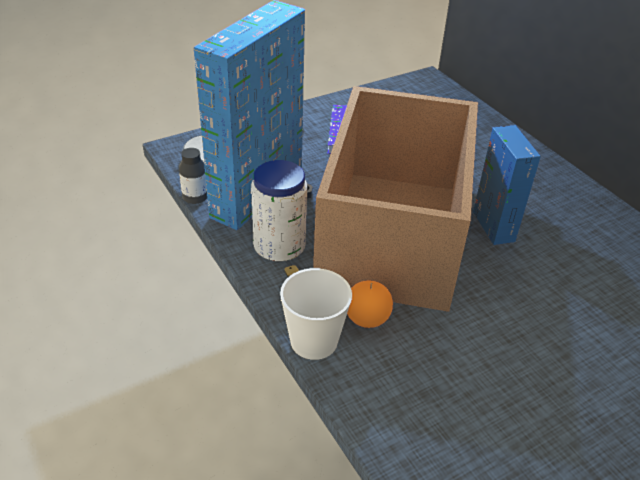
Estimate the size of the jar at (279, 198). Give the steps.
Physical size: about 15.1 cm
Edge pixels: (279, 160), (279, 260)
Size in pixels = 260 - 160 = 100 px
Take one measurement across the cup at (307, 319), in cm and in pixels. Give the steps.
Physical size: about 11.6 cm
Edge pixels: (297, 353), (324, 269)
Size in pixels = sqrt((324 - 297)^2 + (353 - 269)^2) = 88 px
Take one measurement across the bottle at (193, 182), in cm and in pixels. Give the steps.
Physical size: about 9.4 cm
Edge pixels: (190, 147), (195, 203)
Size in pixels = sqrt((195 - 190)^2 + (203 - 147)^2) = 56 px
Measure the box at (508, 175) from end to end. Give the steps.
Physical size: about 18.2 cm
Edge pixels: (492, 243), (519, 130)
Size in pixels = sqrt((519 - 492)^2 + (243 - 130)^2) = 116 px
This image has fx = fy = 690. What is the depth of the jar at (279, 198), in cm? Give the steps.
Distance from the camera = focal length * physical size / size in pixels = 690 * 15.1 / 100 = 104.2 cm
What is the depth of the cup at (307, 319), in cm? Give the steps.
Distance from the camera = focal length * physical size / size in pixels = 690 * 11.6 / 88 = 91.0 cm
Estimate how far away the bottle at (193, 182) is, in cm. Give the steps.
Distance from the camera = focal length * physical size / size in pixels = 690 * 9.4 / 56 = 115.8 cm
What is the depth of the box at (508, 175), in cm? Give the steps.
Distance from the camera = focal length * physical size / size in pixels = 690 * 18.2 / 116 = 108.3 cm
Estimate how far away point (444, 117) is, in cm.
111.7
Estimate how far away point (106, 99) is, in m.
2.79
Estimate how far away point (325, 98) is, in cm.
142.5
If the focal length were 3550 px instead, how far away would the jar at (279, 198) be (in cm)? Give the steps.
Distance from the camera = focal length * physical size / size in pixels = 3550 * 15.1 / 100 = 536.0 cm
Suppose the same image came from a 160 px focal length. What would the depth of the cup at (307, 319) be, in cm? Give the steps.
Distance from the camera = focal length * physical size / size in pixels = 160 * 11.6 / 88 = 21.1 cm
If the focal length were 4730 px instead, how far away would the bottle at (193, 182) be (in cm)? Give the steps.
Distance from the camera = focal length * physical size / size in pixels = 4730 * 9.4 / 56 = 794.0 cm
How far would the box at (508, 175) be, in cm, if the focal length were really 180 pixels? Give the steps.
Distance from the camera = focal length * physical size / size in pixels = 180 * 18.2 / 116 = 28.2 cm
